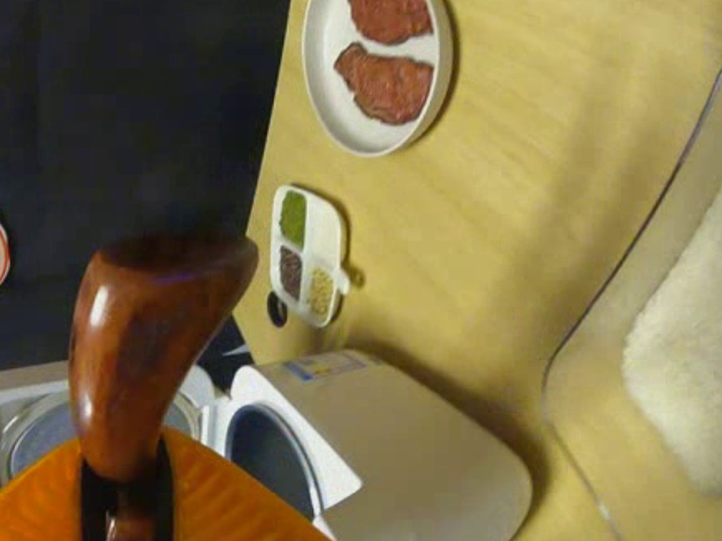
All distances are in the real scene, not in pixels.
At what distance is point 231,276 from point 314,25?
501 mm

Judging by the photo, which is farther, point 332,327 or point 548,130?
point 332,327

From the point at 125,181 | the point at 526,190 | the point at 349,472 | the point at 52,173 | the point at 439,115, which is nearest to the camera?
the point at 349,472

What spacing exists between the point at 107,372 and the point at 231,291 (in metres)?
0.03

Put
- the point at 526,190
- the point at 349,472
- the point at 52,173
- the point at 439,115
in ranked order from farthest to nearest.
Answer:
the point at 52,173 > the point at 439,115 > the point at 526,190 > the point at 349,472

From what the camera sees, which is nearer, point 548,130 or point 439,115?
point 548,130

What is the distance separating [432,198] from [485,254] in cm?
8.1

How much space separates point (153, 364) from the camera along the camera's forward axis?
3.65 inches

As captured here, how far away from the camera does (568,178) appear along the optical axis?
13.82 inches

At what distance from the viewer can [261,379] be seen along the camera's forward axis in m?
0.44

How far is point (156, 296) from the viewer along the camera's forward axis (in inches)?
3.34

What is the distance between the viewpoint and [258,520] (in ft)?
0.34

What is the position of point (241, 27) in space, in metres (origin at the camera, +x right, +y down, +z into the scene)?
(-0.138, -0.367, 0.634)

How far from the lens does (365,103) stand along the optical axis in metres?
0.49

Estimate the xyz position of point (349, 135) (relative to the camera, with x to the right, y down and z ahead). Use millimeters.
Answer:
(-7, -148, 514)

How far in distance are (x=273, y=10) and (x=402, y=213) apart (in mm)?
380

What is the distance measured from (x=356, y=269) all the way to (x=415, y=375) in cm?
15.1

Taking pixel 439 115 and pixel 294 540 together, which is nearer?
pixel 294 540

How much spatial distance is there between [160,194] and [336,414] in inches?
21.50

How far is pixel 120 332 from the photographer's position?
86 mm

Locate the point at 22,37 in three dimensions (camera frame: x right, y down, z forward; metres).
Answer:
(-0.380, -0.318, 0.476)

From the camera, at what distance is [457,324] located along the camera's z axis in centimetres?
47.1

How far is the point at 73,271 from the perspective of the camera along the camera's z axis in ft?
2.67
